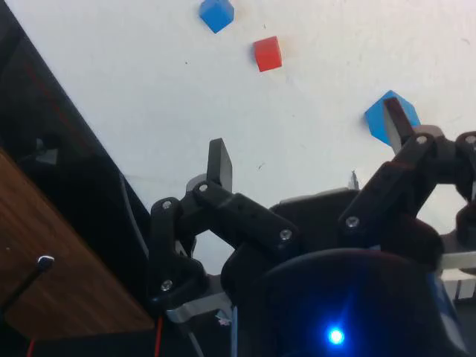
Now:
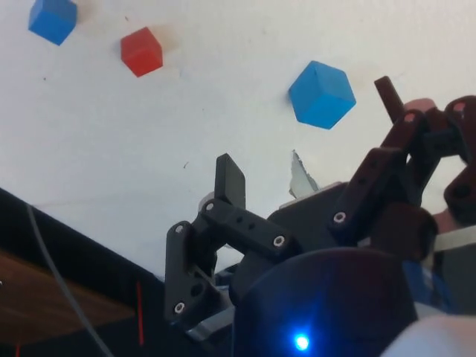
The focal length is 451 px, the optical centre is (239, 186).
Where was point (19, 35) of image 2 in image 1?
[184, 23]
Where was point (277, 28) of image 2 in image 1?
[371, 57]
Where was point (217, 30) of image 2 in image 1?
[326, 49]
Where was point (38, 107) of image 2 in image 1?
[170, 86]
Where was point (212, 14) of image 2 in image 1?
[327, 35]
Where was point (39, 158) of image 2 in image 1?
[150, 132]
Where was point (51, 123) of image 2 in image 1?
[174, 102]
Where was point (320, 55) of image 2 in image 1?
[397, 86]
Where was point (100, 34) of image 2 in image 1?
[240, 35]
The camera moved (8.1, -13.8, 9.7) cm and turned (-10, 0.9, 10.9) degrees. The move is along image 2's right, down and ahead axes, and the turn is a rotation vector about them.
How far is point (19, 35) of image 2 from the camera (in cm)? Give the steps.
Match in image 1: (184, 23)
Lens distortion: small
Corrected for the turn = (184, 23) rotated by (10, -0.9, -10.9) degrees = (132, -57)
Shift in x = 132 - 19 = 113 px
Pixels from centre = 132 - 239 = -107 px
Depth = (focal length · move right - pixels from centre · move ahead) / shift = (451 · 8.1 - (-107) · 9.7) / 113 = (3653.1 - (-1037.9)) / 113 = 4691 / 113 = 41.5 cm
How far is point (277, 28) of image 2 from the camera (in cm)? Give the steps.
Match in image 1: (371, 57)
Lens distortion: small
Corrected for the turn = (371, 57) rotated by (10, -0.9, -10.9) degrees = (336, -57)
Shift in y = -57 - 28 = -85 px
Pixels from centre = -57 - 186 = -243 px
Depth = (focal length · move down - pixels from centre · move ahead) / shift = (451 · (-13.8) - (-243) · 9.7) / (-85) = (-6223.8 - (-2357.1)) / (-85) = -3866.7 / (-85) = 45.5 cm
